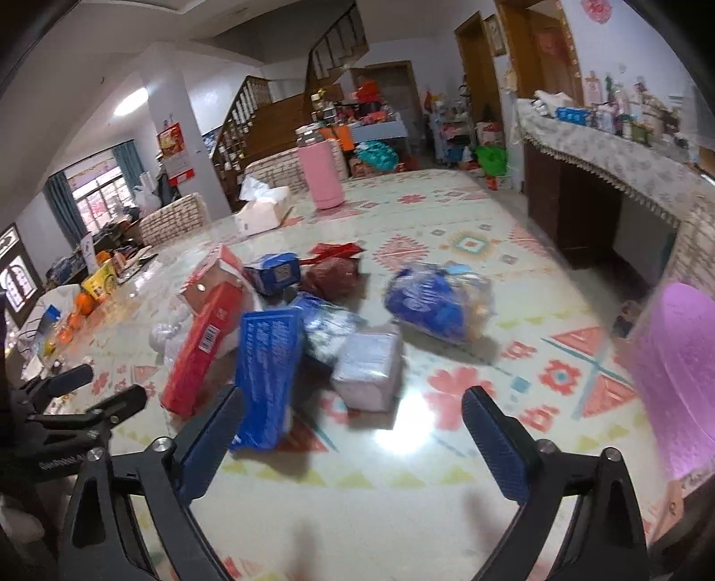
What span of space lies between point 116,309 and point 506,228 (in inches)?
32.55

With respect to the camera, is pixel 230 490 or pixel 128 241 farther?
pixel 128 241

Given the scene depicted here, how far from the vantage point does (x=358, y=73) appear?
125.45 inches

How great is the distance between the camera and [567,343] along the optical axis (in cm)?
17.6

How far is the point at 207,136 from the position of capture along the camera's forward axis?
349.3 centimetres

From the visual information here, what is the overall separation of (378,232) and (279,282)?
186mm

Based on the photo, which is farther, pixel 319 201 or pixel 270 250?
pixel 319 201

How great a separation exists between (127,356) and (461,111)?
418.4 centimetres

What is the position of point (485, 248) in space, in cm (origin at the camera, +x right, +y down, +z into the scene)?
(16.4, -7.5, 30.8)

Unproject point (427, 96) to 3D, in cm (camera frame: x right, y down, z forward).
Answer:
(127.5, -359.6, 350.0)

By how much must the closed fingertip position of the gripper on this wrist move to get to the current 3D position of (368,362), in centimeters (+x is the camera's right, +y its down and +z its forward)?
(0.9, -0.2, 4.6)

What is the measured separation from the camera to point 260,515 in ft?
0.445

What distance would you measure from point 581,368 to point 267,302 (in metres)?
0.318

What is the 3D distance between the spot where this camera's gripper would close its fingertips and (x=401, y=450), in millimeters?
68

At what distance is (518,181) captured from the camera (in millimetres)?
2255

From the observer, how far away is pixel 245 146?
3431 millimetres

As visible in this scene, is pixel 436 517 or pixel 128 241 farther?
pixel 128 241

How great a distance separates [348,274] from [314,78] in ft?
14.778

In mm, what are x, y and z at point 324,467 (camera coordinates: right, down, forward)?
(-19, 104, 159)

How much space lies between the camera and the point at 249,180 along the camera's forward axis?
55.9 cm

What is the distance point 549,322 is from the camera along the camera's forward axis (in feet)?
0.650

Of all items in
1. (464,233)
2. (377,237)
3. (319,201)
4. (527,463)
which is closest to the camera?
(527,463)

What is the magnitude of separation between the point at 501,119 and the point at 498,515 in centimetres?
367.2

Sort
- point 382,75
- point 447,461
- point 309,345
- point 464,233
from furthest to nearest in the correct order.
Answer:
point 382,75 > point 464,233 > point 309,345 > point 447,461

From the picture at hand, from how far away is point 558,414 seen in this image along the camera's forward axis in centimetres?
13.8

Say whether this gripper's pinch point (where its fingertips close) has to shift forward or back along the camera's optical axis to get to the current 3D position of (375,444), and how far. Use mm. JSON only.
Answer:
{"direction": "forward", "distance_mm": 36}

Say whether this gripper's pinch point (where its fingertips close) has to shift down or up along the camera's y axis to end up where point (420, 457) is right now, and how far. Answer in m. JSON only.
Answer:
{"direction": "down", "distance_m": 0.056}
